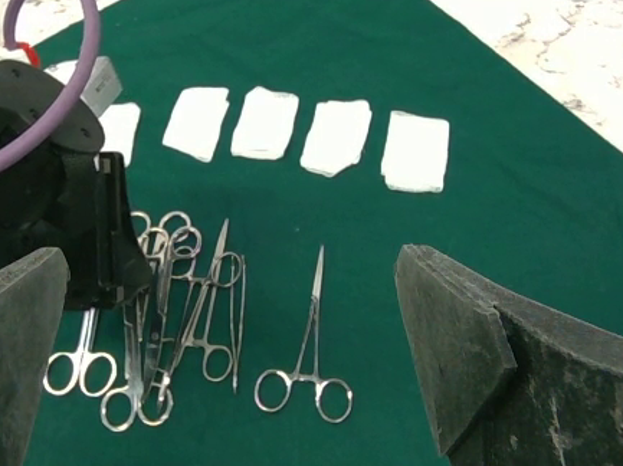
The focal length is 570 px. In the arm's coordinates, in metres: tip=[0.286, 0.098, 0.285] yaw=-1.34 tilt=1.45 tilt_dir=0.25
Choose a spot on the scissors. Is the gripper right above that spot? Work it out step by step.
Scissors: at (284, 376)
Going straight down, the gripper lands at: (310, 428)
Offset right in the picture ≈ -0.016 m
Offset up in the picture ≈ 0.034 m
Picture right, in the arm's axes = (cos(yaw), sin(yaw)) = (cos(-1.34), sin(-1.34)) = (0.229, -0.973)
Picture up, in the arm's axes = (-sin(yaw), cos(yaw)) = (0.973, 0.229)
Move = offset right * picture right + offset up * picture up = -0.016 * (0.229, -0.973) + 0.034 * (0.973, 0.229) = (0.029, 0.023) m
Goal = tip + move = (0.286, 0.098) + (0.029, 0.023) = (0.315, 0.121) m
Distance to move = sqrt(0.029^2 + 0.023^2) = 0.037 m
Lined up (within 0.02 m)? 0.037 >= 0.02, so no
